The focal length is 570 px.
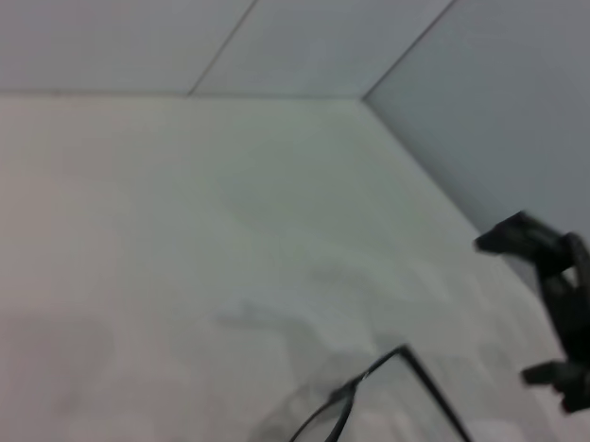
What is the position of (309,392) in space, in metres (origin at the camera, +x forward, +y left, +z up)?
(0.381, -0.010, -0.114)

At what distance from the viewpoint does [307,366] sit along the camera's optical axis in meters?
0.40

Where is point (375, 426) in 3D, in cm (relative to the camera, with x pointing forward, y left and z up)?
(40.3, -5.6, -14.3)

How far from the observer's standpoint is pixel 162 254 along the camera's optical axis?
37.4 cm

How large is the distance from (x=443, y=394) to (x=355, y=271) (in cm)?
12.5

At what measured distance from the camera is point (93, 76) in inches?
16.27

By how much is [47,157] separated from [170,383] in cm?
16.4

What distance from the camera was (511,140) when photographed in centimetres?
73.2

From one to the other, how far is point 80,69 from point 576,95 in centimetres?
55.8

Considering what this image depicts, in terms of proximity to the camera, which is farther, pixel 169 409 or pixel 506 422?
pixel 506 422

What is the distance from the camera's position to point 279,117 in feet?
2.02

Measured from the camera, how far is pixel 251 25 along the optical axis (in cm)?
48.5

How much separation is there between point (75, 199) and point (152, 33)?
13.8 centimetres

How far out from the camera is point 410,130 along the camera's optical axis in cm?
79.1

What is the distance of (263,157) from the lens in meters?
0.54

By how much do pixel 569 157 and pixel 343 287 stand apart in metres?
0.39

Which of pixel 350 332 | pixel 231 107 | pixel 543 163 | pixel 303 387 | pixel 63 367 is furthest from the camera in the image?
pixel 543 163

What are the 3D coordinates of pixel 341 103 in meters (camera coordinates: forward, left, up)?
(0.762, -0.062, 0.155)

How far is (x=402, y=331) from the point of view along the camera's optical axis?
1.652 ft

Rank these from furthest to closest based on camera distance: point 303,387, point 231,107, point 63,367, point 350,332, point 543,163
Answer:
point 543,163
point 231,107
point 350,332
point 303,387
point 63,367

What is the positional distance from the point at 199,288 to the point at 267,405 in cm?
8.6

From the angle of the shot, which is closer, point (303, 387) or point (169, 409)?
point (169, 409)

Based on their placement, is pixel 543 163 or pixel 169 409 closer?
pixel 169 409
